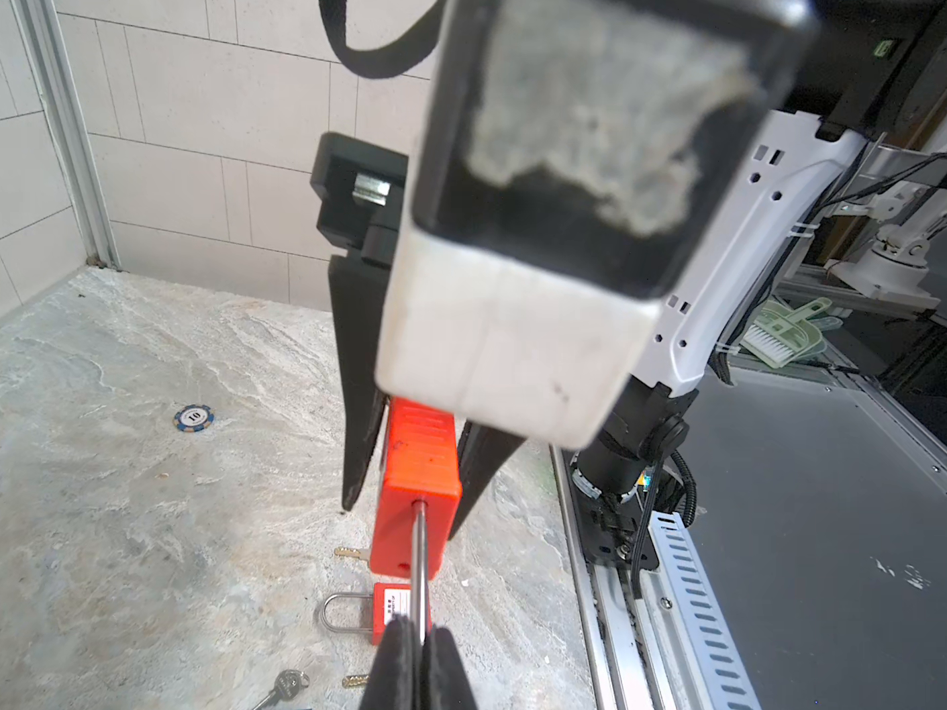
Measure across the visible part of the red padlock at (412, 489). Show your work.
Real size: about 2.0 cm
Opposite edges: (382, 485), (461, 496)
Size in the image = sqrt((461 - 382)^2 + (496 - 485)^2) = 80 px
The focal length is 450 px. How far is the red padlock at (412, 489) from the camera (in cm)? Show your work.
Distance = focal length * real size / size in the image = 450 * 2.0 / 80 = 11.2 cm
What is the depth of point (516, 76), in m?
0.050
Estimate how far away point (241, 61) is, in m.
0.596
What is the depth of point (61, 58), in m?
0.606
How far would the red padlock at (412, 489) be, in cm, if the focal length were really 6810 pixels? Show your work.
Distance = focal length * real size / size in the image = 6810 * 2.0 / 80 = 170.2 cm
